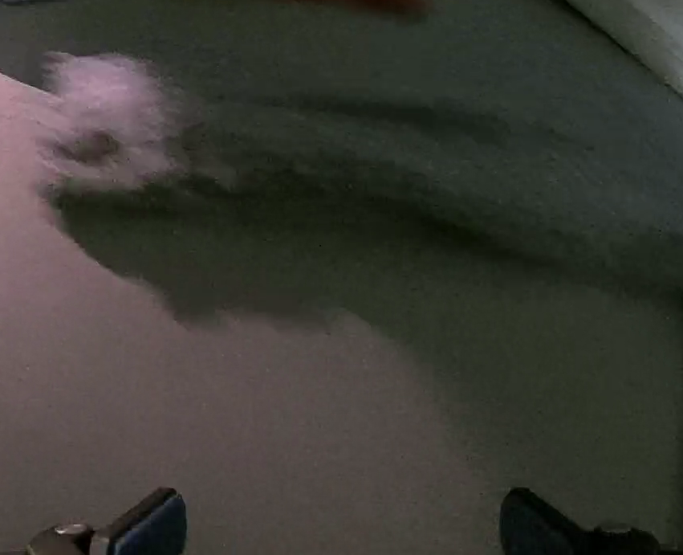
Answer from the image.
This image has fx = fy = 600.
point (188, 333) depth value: 22.0 centimetres
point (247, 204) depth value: 26.4 centimetres
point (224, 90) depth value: 30.0 centimetres
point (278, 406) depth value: 21.4 centimetres
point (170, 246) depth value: 23.9 centimetres
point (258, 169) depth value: 27.1 centimetres
